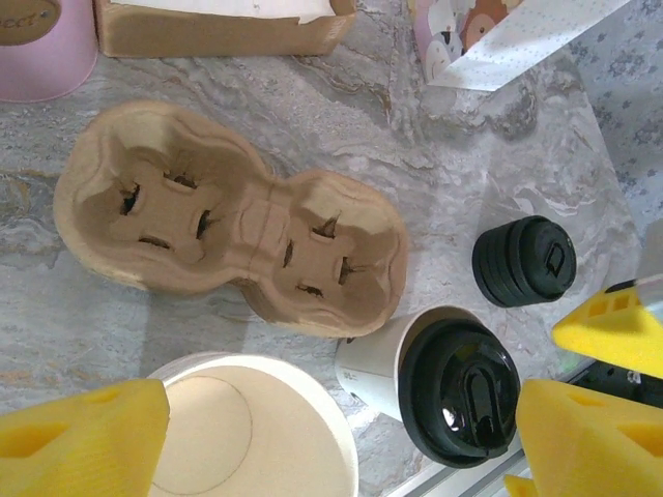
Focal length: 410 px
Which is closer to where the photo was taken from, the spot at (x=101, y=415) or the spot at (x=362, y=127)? The spot at (x=101, y=415).
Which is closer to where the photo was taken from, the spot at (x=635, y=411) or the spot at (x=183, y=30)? The spot at (x=635, y=411).
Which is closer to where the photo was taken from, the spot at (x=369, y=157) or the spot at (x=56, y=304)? The spot at (x=56, y=304).
